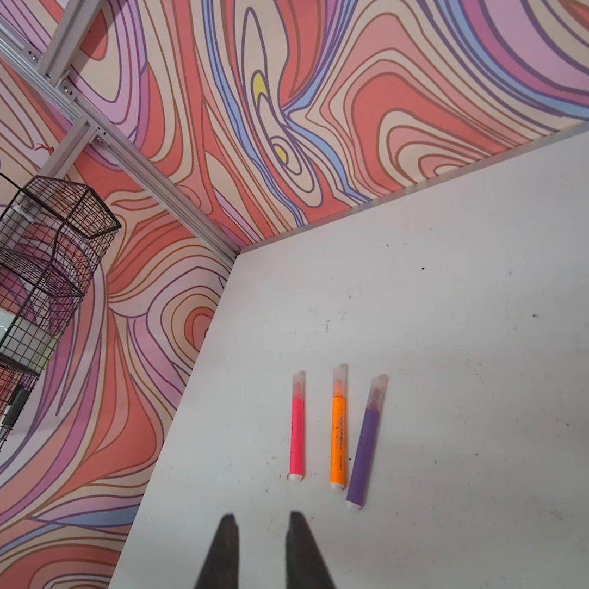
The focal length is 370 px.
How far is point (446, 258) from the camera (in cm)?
45.0
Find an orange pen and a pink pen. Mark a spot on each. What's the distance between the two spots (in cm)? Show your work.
Orange pen: pixel (338, 456), depth ≈ 40.4 cm
Pink pen: pixel (298, 377), depth ≈ 51.2 cm
Difference in the image plane ≈ 7.5 cm
Depth difference = 51.2 - 40.4 = 10.8 cm
Total distance = √(difference in the image plane² + depth difference²) = √(7.5² + 10.8²) = 13.1 cm
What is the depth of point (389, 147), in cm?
54.5
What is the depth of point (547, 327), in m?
0.34
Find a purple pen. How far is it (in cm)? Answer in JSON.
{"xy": [378, 390], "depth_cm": 41.3}
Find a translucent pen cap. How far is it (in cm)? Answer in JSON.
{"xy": [341, 368], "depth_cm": 46.4}
